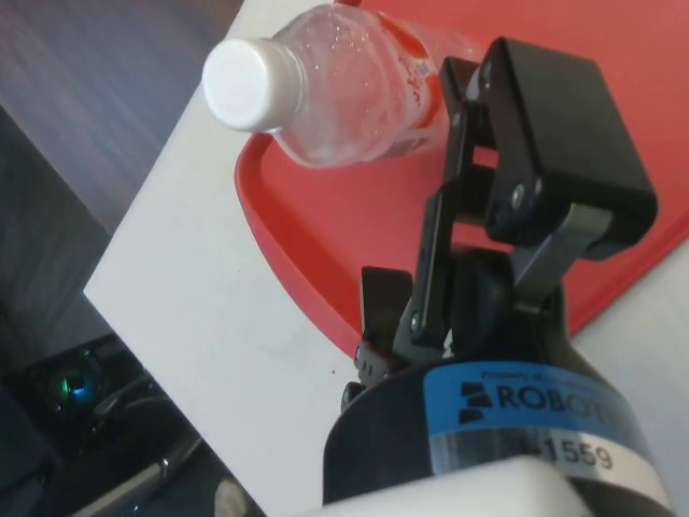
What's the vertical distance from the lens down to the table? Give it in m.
~0.428 meters.

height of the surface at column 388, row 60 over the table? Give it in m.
~0.175 meters.

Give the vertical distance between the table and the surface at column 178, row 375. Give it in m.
~0.000 meters.

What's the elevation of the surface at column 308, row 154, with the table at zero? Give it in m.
~0.195 meters.

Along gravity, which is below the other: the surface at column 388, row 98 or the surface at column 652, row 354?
The surface at column 652, row 354.

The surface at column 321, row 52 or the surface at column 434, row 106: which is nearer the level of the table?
The surface at column 434, row 106.

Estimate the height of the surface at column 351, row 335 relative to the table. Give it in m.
~0.031 meters.

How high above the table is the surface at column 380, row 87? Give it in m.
~0.184 meters.

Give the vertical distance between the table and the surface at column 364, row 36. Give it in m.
~0.185 meters.

